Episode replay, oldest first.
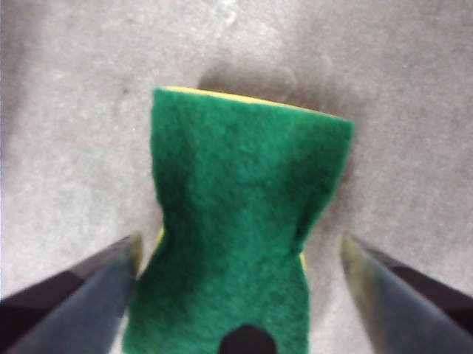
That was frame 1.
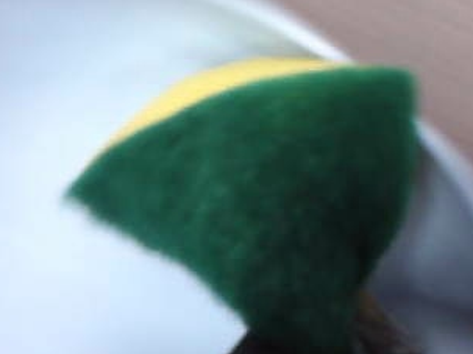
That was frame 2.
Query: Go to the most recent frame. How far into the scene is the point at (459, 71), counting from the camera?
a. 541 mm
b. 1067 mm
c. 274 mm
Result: c.
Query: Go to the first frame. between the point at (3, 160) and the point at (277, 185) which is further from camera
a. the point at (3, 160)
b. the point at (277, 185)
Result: a.
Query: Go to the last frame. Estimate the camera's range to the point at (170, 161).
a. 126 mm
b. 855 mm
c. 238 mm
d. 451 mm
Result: a.
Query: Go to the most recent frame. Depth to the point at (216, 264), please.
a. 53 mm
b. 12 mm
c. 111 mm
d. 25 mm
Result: c.
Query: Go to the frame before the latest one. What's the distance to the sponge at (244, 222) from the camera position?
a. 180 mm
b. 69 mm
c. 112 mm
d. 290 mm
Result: c.
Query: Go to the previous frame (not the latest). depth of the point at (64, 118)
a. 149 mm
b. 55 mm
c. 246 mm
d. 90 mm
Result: a.
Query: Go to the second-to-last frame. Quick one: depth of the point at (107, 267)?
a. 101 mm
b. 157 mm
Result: a.
